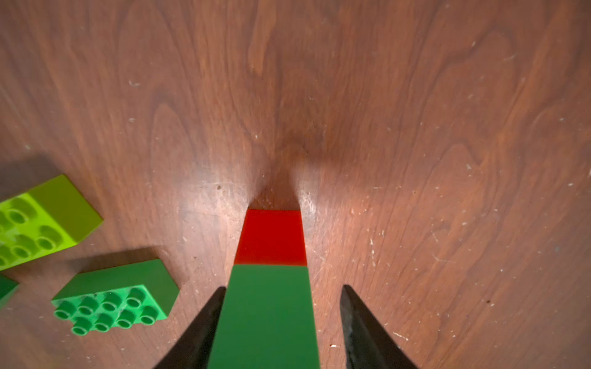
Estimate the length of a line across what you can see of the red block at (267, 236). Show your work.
Real span ≈ 3.1 cm
Edges: (240, 236), (303, 238)
Span in the image = √((303 - 240)² + (238 - 236)²) = 63 px
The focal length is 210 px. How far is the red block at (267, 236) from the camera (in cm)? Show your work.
Depth = focal length × real span / span in the image = 210 × 3.1 / 63 = 10.3 cm
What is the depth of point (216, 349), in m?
0.060
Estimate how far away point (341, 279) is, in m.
0.148
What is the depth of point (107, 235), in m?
0.129
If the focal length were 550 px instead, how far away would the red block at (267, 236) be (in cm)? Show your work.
Depth = focal length × real span / span in the image = 550 × 3.1 / 63 = 27.1 cm
